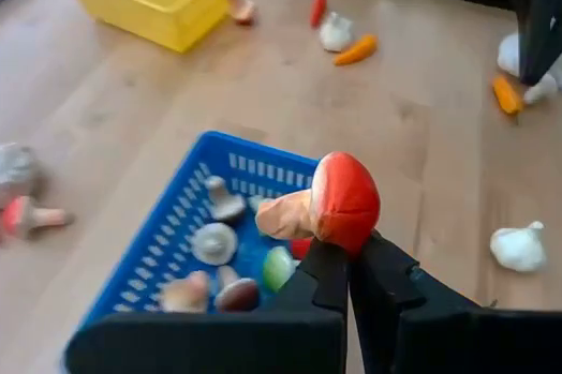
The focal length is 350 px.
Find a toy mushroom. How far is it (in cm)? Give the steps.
Position in the image: (237, 298)
Opposite edges: (221, 288), (257, 288)
Size in pixels = 257 - 221 = 36 px
Actual size ≈ 2.2 cm
Depth = focal length * actual size / size in pixels = 350 * 2.2 / 36 = 21.4 cm
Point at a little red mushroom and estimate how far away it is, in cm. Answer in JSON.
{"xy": [23, 218], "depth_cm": 23.2}
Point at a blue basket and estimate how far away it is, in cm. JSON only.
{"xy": [265, 171], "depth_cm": 23.9}
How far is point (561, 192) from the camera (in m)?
0.29
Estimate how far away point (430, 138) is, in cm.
31.5
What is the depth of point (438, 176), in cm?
29.3
